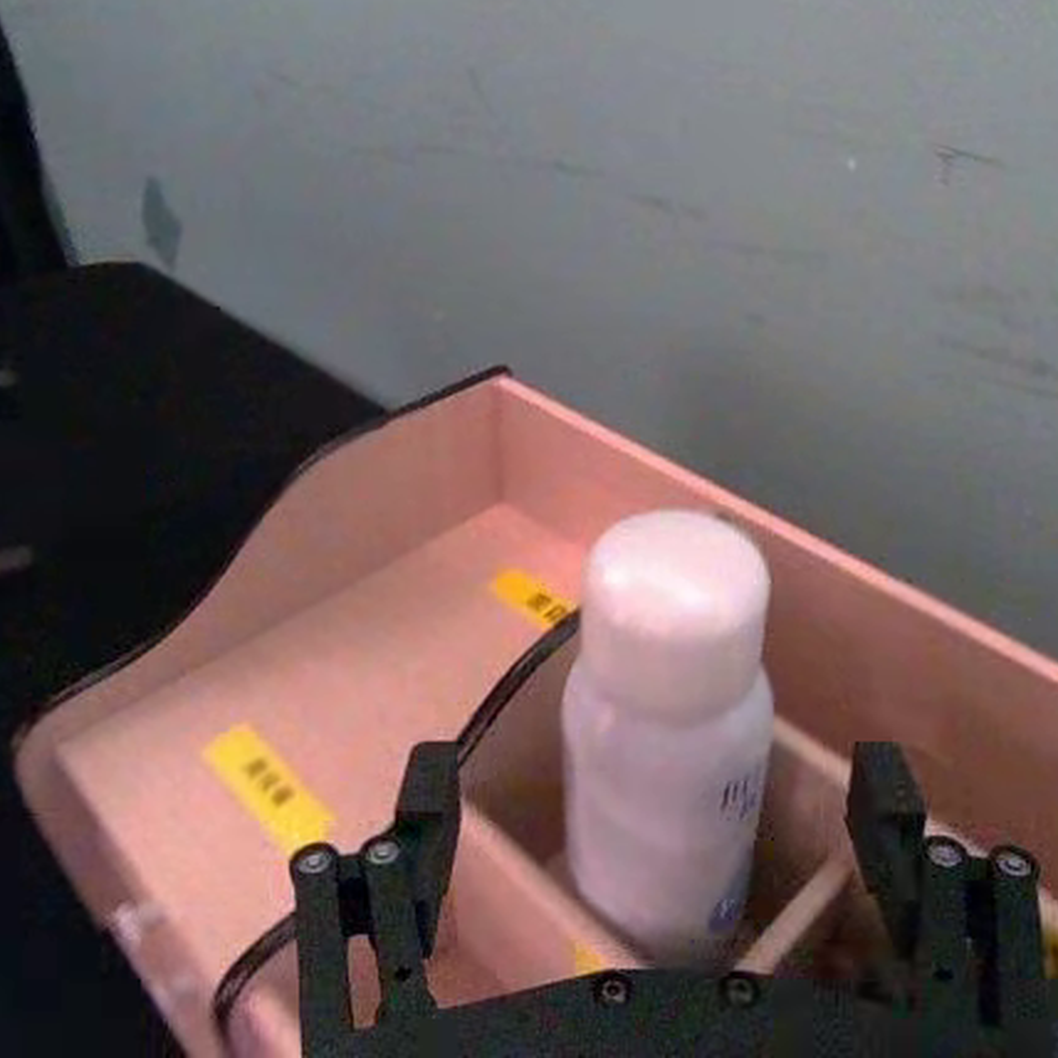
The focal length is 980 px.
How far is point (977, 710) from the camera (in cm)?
25.2
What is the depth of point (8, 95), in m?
0.812
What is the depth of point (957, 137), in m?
0.291
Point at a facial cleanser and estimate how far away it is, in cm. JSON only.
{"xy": [668, 727], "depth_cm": 18.3}
